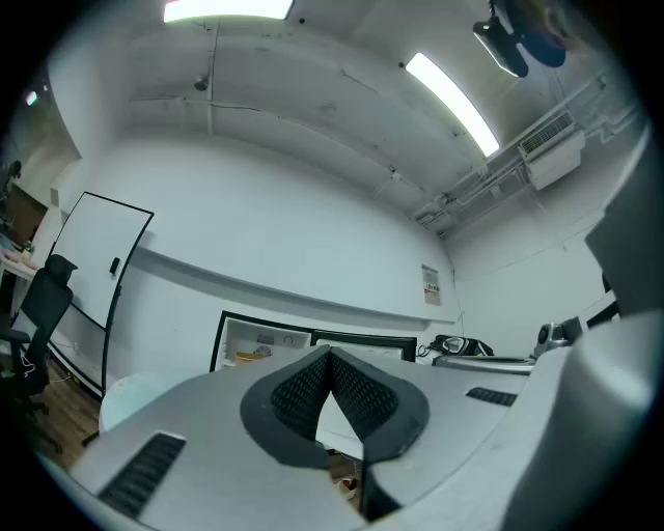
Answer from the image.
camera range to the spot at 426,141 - 1.403 m
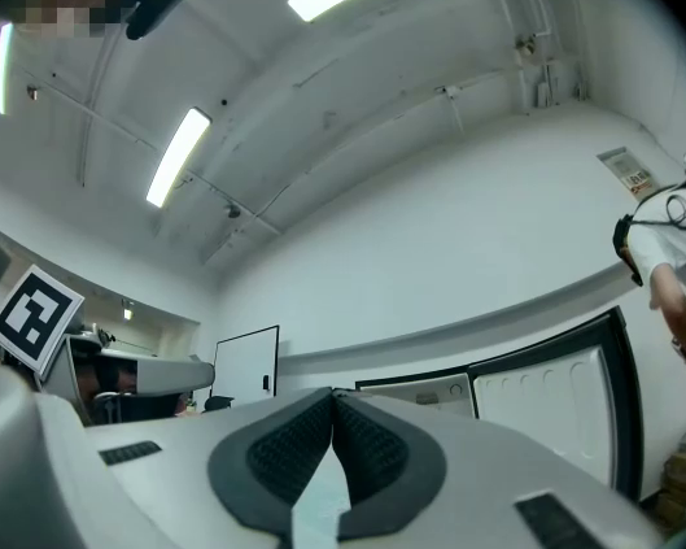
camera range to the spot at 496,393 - 0.333 m
